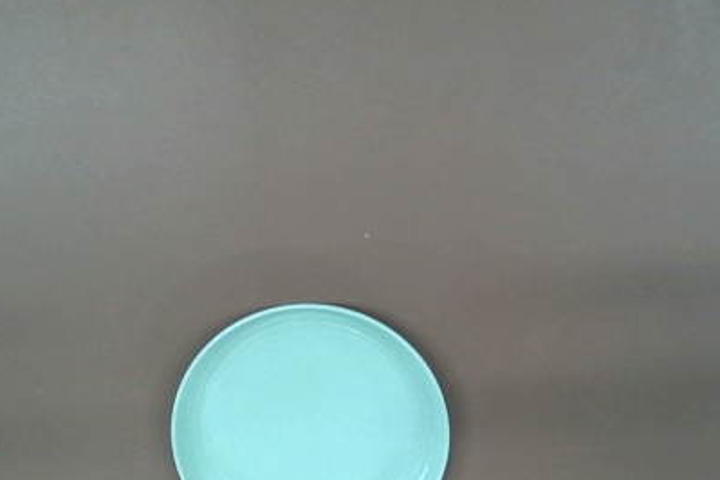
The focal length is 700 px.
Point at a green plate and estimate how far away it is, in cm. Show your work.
Pixel: (311, 432)
Edges: (172, 433), (450, 433)
Size in pixels = 450 - 172 = 278 px
True size ≈ 19.9 cm
Depth = focal length * true size / size in pixels = 700 * 19.9 / 278 = 50.1 cm
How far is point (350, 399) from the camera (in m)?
0.512
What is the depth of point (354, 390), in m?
0.510
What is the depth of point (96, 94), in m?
0.467
